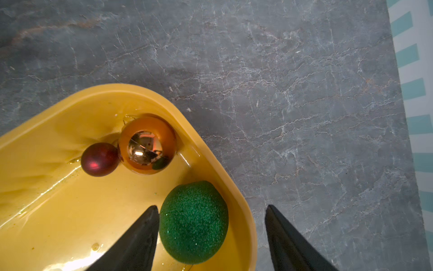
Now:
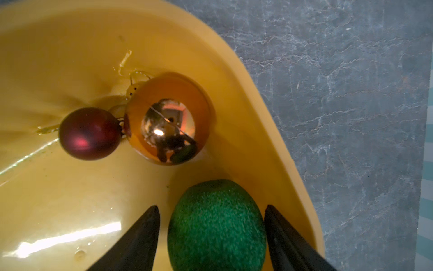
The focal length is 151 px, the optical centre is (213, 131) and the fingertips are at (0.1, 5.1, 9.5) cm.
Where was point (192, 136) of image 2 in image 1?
[161, 153]
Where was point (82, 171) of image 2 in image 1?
[96, 185]
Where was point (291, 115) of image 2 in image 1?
[255, 128]
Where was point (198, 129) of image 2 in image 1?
[164, 148]
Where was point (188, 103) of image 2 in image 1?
[155, 132]
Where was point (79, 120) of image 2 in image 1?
[92, 151]
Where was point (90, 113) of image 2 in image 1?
[98, 146]
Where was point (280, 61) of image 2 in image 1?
[239, 88]
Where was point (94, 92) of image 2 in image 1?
[102, 132]
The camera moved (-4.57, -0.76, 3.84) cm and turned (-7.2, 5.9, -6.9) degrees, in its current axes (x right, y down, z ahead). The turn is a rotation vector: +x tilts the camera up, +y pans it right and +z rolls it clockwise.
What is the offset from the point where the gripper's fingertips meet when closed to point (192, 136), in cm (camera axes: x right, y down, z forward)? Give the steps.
Match in image 1: (161, 153)
Lens distortion: small
With the camera's turn undone = (161, 153) rotated by (7.2, -5.9, 6.9) degrees = (142, 127)
Parallax in x = 142 - 192 = -50 px
Pixels from centre = 142 - 213 = -71 px
Depth = (focal length * move right - pixels from centre * move ahead) / parallax = (151 * (-4.57) - (-71) * 3.84) / (-50) = (-690.07 - (-272.64)) / (-50) = -417.43 / (-50) = 8.3 cm
Right of the camera = (x - centre x) * depth / focal length = (192 - 213) * 8.3 / 151 = -1.2 cm
Down from the camera = (y - centre y) * depth / focal length = (136 - 131) * 8.3 / 151 = 0.3 cm
From the fingertips = (right, down, depth) - fingertips = (-1.2, 0.3, 8.3) - (0.1, 5.1, 9.5) = (-1.3, -4.8, -1.2) cm
If I closed now, would that point be between the fingertips? no
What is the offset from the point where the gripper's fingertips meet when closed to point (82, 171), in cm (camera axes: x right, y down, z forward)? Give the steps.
Match in image 1: (96, 185)
Lens distortion: small, but non-square pixels can throw off triangulation
Depth by eye: about 9.8 cm
Right of the camera: about -8.5 cm
Down from the camera: about 2.4 cm
From the fingertips = (right, down, depth) - fingertips = (-8.5, 2.4, 9.8) - (0.1, 5.1, 9.5) = (-8.6, -2.7, 0.3) cm
If I closed now, would that point be between the fingertips? no
